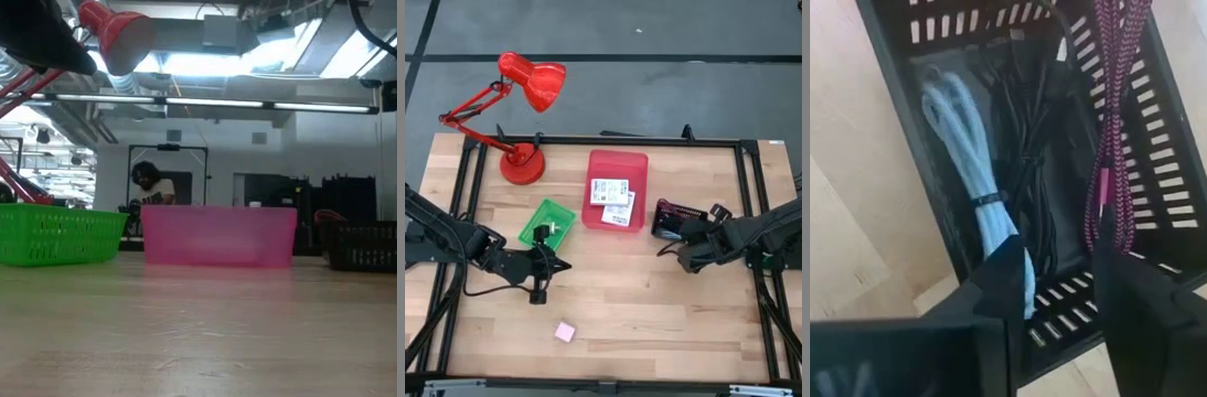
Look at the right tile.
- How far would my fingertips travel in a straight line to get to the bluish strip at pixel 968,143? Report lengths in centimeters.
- 6.1 cm.
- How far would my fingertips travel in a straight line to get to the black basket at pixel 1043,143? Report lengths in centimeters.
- 8.2 cm.
